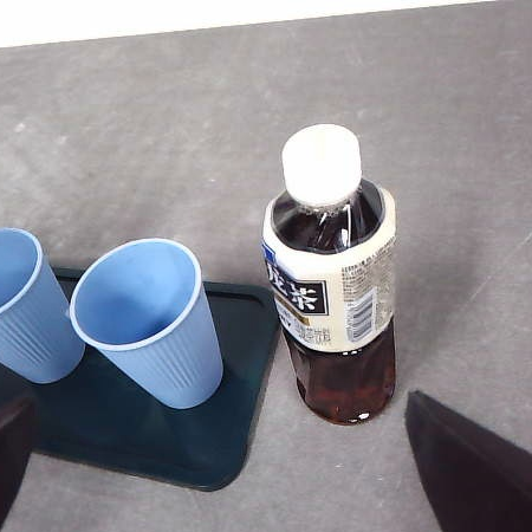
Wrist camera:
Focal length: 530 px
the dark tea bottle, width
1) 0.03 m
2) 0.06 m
2) 0.06 m
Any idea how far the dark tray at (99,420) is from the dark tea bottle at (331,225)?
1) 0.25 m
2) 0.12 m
1) 0.25 m
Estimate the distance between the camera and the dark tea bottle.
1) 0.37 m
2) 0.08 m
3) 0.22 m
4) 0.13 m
3) 0.22 m
